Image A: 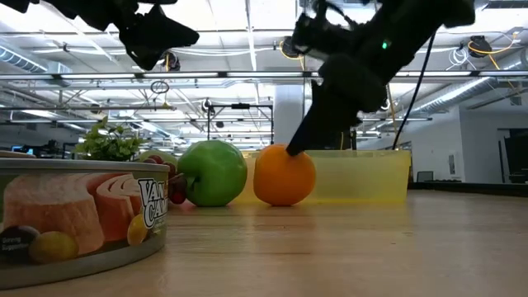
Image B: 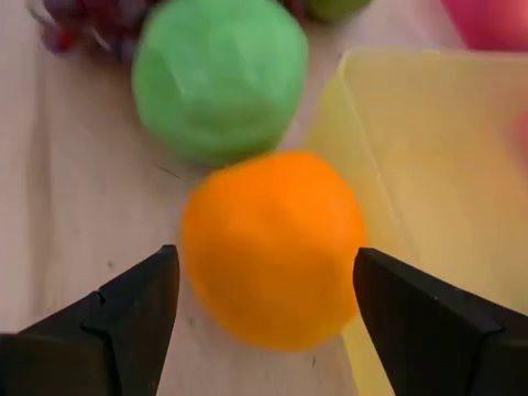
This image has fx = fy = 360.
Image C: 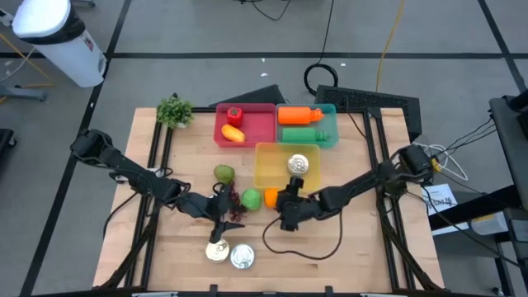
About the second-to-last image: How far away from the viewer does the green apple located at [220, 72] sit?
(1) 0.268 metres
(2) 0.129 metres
(2)
